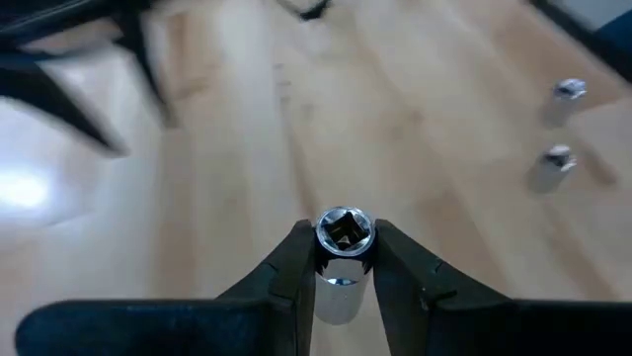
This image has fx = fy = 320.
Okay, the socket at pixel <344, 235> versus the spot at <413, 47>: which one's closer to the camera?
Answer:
the socket at pixel <344, 235>
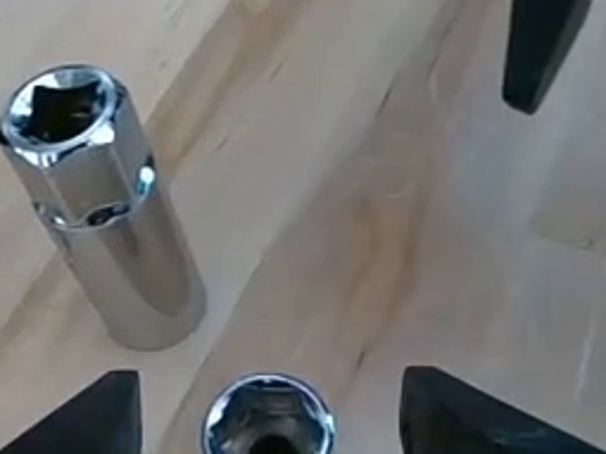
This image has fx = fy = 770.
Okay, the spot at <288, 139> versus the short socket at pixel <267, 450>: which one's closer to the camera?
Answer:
the short socket at pixel <267, 450>
